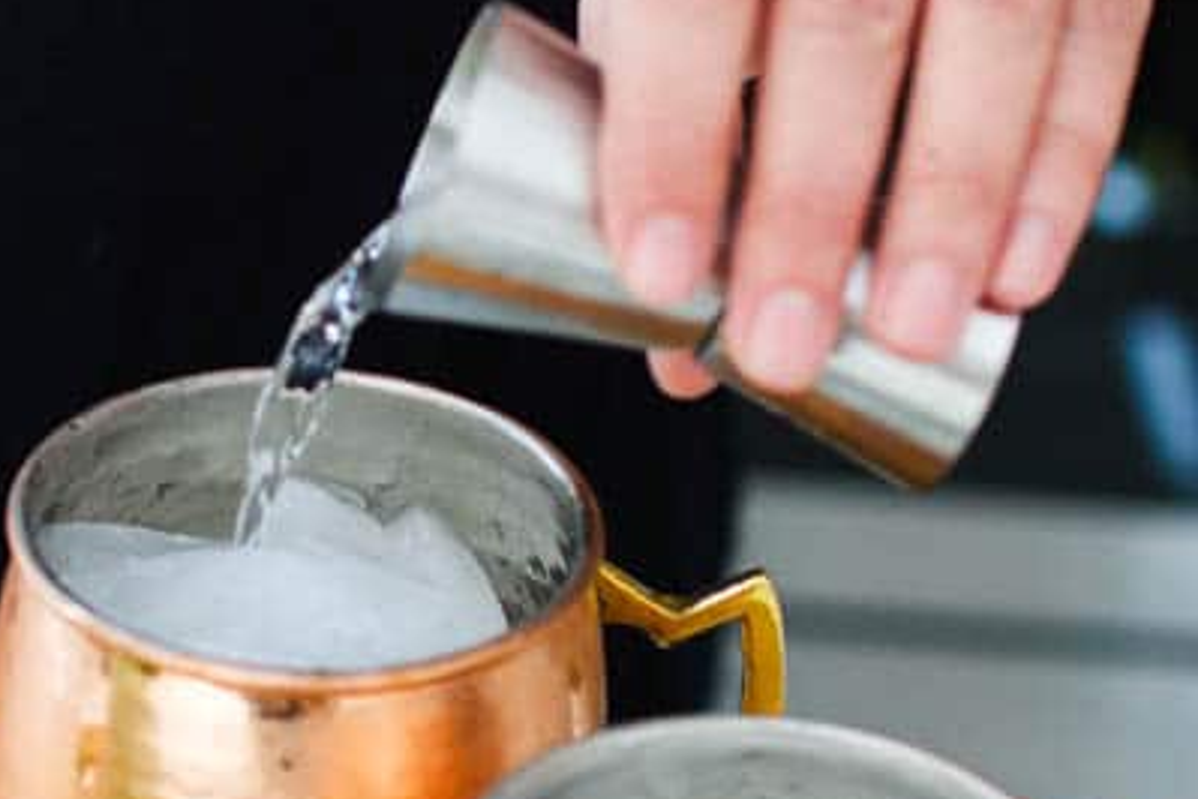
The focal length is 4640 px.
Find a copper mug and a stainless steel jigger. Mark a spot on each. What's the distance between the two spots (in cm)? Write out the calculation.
Copper mug: at (268, 776), depth ≈ 61.1 cm
Stainless steel jigger: at (571, 283), depth ≈ 60.8 cm
Offset in the image plane ≈ 7.6 cm
Depth offset = 61.1 - 60.8 = 0.3 cm
Distance = √(offset in the image plane² + depth offset²) = √(7.6² + 0.3²) = 7.6 cm
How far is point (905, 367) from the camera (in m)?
0.615
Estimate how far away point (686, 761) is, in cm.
60.7
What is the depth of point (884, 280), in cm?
61.0
